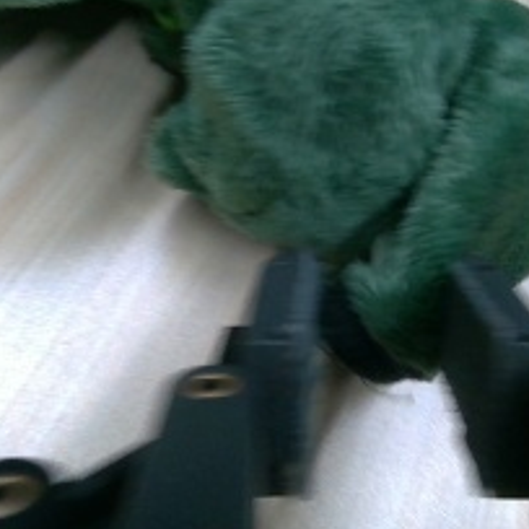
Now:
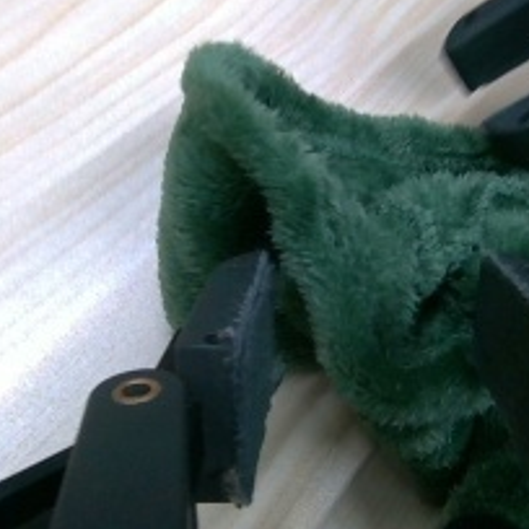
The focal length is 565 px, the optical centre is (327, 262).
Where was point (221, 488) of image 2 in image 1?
on the gripper
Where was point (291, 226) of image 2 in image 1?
moved
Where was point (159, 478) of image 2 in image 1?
on the gripper
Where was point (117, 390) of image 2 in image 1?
on the gripper
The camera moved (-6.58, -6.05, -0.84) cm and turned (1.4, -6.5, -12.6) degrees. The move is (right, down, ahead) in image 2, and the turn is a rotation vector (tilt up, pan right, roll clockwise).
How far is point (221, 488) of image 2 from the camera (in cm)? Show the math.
In image 1: it moves with the camera, so can't triangulate
Depth ≈ 7.7 cm
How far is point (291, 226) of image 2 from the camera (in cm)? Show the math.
In image 1: it moved, so can't triangulate
Depth ≈ 9.8 cm
